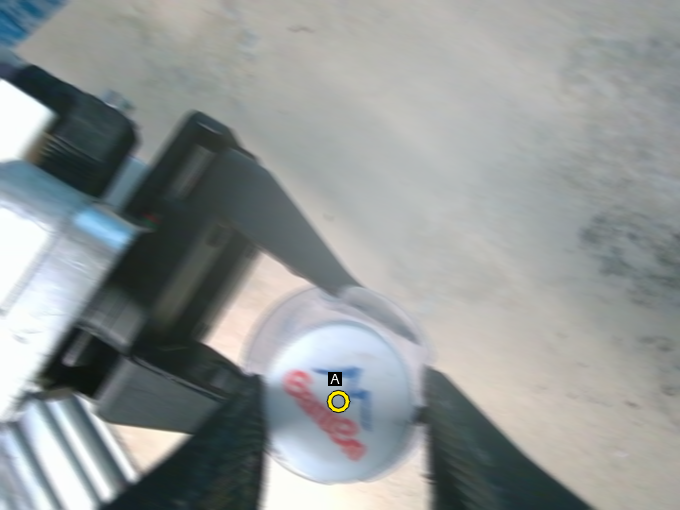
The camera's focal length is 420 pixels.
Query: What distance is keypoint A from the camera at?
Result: 8.5 cm.
